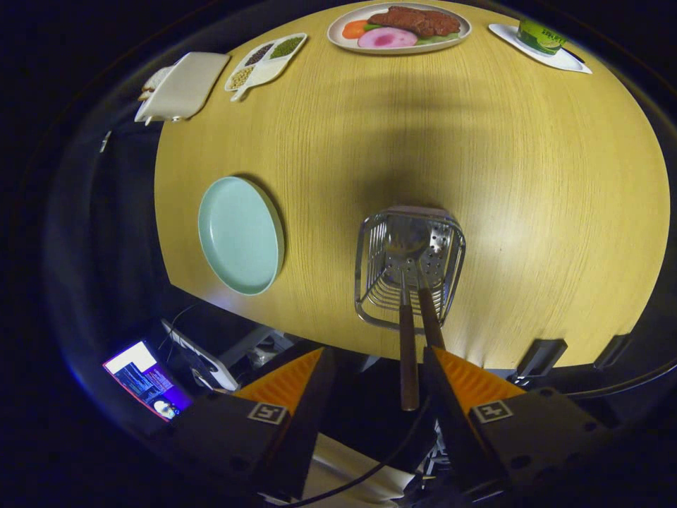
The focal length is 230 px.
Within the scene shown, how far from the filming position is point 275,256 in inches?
13.22

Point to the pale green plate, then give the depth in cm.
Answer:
(240, 234), 35.9 cm

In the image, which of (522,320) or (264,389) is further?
(522,320)

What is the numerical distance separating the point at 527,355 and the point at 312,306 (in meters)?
0.341

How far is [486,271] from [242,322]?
1516 millimetres

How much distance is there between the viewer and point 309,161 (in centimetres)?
27.2

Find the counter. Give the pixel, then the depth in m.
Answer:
(524,176), 0.168 m

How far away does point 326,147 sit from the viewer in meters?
0.257

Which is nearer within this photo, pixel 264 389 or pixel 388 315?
pixel 264 389

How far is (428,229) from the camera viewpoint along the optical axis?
220 millimetres

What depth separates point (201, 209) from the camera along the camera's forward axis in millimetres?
347

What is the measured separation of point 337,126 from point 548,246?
0.294 m

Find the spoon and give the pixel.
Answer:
[405,240]

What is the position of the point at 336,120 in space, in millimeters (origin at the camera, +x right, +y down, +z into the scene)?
(-11, -188, 240)

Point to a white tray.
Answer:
(570, 62)

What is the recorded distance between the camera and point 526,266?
0.195 m

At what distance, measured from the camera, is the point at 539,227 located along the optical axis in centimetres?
17.5

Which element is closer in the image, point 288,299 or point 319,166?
point 319,166

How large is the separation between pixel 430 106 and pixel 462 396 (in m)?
0.287

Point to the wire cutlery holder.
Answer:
[409, 271]

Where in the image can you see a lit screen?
(147, 379)

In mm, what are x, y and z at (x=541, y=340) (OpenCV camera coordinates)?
(272, 137, 202)

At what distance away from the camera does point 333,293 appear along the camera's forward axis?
0.320m
